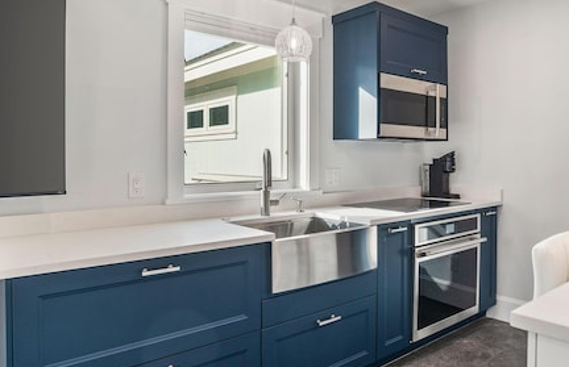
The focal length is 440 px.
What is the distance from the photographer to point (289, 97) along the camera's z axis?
2.95 metres

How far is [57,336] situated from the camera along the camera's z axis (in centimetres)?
148

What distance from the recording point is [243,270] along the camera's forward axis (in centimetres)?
189

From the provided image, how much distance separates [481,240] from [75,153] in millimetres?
2646

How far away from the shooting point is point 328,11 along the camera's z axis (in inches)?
121

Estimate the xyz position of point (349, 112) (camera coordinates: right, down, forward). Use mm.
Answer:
(446, -485, 2992)

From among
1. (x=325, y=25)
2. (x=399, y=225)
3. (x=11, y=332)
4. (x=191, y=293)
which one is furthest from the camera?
(x=325, y=25)

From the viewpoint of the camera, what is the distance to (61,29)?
1.86 metres

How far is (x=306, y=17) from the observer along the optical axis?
2903mm

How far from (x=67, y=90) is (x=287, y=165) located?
1.40 metres

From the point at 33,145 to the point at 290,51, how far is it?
4.02 feet

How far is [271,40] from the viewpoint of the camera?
280cm

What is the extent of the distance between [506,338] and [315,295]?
165 centimetres

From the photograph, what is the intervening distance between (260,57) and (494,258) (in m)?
2.28

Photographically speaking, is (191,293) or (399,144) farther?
(399,144)

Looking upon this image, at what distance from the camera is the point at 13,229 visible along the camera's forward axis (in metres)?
1.91

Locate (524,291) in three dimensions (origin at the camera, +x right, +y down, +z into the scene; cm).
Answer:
(177, 79, 319)

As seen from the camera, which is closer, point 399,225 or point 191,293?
point 191,293

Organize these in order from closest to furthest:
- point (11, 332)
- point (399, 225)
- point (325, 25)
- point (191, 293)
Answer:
point (11, 332)
point (191, 293)
point (399, 225)
point (325, 25)

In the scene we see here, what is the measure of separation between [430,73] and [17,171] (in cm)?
265

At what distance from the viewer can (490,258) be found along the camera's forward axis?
326cm

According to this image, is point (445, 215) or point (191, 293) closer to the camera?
point (191, 293)

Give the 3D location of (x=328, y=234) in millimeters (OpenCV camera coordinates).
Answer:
(217, 249, 2152)
